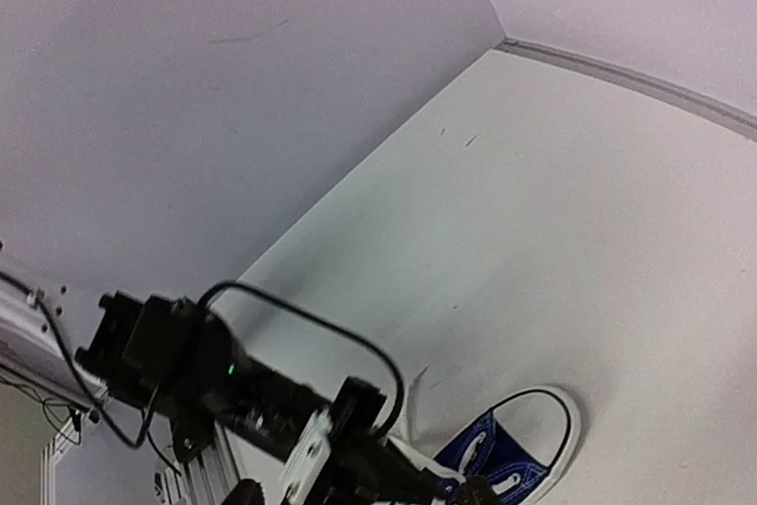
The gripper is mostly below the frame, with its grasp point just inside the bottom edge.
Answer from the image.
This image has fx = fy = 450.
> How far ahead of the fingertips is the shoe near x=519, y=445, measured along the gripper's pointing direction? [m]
0.161
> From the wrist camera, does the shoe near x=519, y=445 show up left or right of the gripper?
right
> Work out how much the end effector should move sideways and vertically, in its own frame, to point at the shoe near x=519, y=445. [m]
right 0.119, down 0.175
